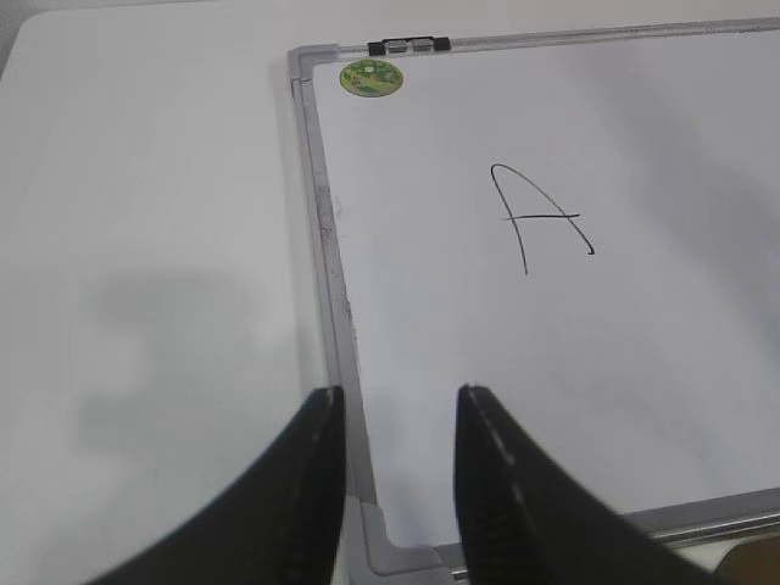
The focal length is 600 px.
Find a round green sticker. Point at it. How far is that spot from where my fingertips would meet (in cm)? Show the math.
Where the fingertips would meet: pixel (403, 449), depth ≈ 12.0 cm
Round green sticker: pixel (369, 78), depth ≈ 52.8 cm
Forward = object depth - fingertip depth = 52.8 - 12.0 = 40.8 cm
Right of the fingertips ≈ -2.1 cm
Down from the fingertips ≈ -20.6 cm
Total distance = sqrt(forward^2 + right^2 + down^2) = sqrt(40.8^2 + (-2.1)^2 + (-20.6)^2) = 45.8 cm
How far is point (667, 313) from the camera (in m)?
0.38
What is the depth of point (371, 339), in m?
0.37
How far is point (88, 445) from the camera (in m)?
0.32
